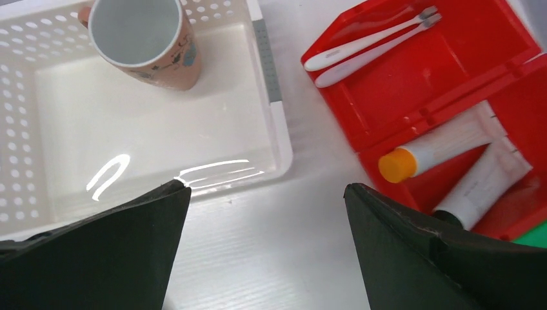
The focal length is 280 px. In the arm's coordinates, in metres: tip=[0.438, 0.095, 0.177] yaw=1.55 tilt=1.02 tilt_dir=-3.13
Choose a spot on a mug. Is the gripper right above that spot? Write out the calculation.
Mug: pixel (141, 32)
Where the gripper would land: (276, 191)
Gap right in the picture ≈ -0.121 m
Gap up in the picture ≈ 0.142 m
Picture right, in the arm's axes = (cos(yaw), sin(yaw)) = (cos(1.55), sin(1.55)) = (0.021, 1.000)
Picture up, in the arm's axes = (-sin(yaw), cos(yaw)) = (-1.000, 0.021)
Move = gap right × picture right + gap up × picture up = -0.121 × (0.021, 1.000) + 0.142 × (-1.000, 0.021) = (-0.145, -0.118) m
Goal = tip + move = (0.438, 0.095) + (-0.145, -0.118) = (0.293, -0.023) m
Distance to move = √((-0.145)² + (-0.118)²) = 0.187 m
Lined up (within 0.02 m)? 0.187 ≥ 0.02, so no
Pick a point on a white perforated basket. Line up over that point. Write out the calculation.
White perforated basket: pixel (105, 135)
Where the gripper would land: (276, 191)
Gap right in the picture ≈ -0.202 m
Gap up in the picture ≈ 0.065 m
Picture right, in the arm's axes = (cos(yaw), sin(yaw)) = (cos(1.55), sin(1.55)) = (0.021, 1.000)
Picture up, in the arm's axes = (-sin(yaw), cos(yaw)) = (-1.000, 0.021)
Move = gap right × picture right + gap up × picture up = -0.202 × (0.021, 1.000) + 0.065 × (-1.000, 0.021) = (-0.069, -0.201) m
Goal = tip + move = (0.438, 0.095) + (-0.069, -0.201) = (0.369, -0.106) m
Distance to move = √((-0.069)² + (-0.201)²) = 0.213 m
Lined up already (within 0.02 m)? 0.213 ≥ 0.02, so no
